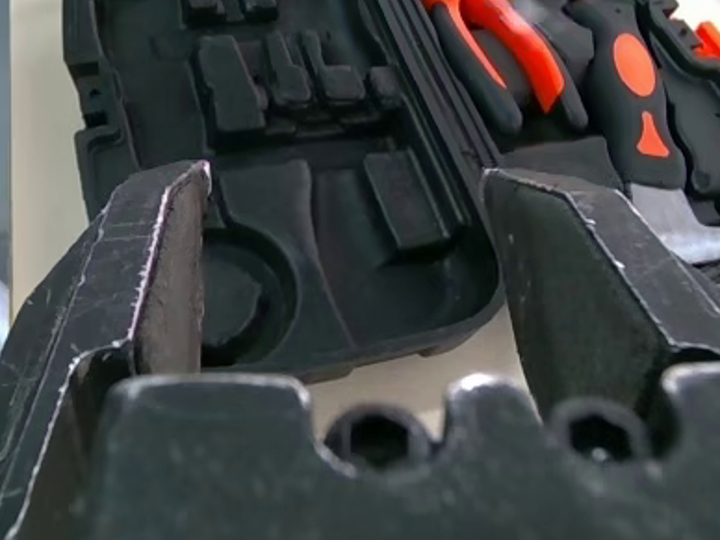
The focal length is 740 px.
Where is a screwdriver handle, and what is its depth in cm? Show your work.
Pixel: (626, 91)
Edge pixels: (590, 106), (661, 85)
Size in the image = sqrt((661 - 590)^2 + (106 - 85)^2) = 74 px
True size: about 3.4 cm
Depth = focal length * true size / size in the image = 740 * 3.4 / 74 = 34.0 cm
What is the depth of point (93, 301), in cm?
6.6
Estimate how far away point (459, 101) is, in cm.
30.9
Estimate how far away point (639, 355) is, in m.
0.065
